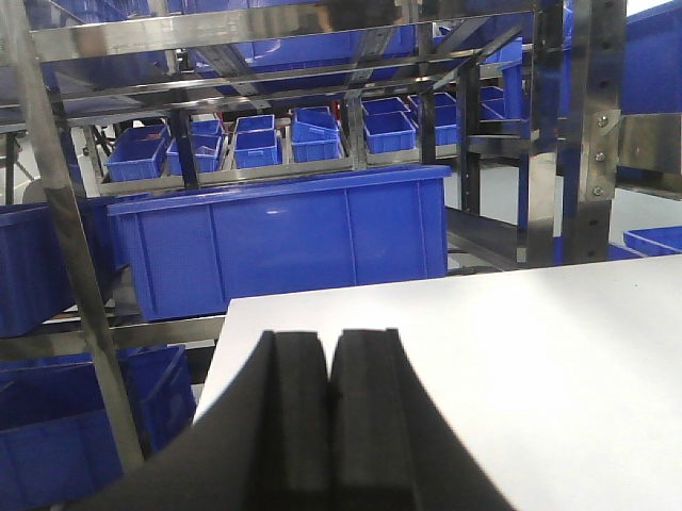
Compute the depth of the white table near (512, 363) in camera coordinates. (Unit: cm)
48.9 centimeters.
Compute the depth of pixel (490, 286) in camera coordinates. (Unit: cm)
63.9 centimeters.
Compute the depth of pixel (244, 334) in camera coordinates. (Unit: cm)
58.8 centimeters.
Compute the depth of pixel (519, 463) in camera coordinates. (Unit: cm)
37.6 centimeters.
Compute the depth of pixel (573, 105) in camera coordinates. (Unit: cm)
73.6 centimeters.
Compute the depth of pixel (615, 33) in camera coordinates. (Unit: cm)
68.7 centimeters.
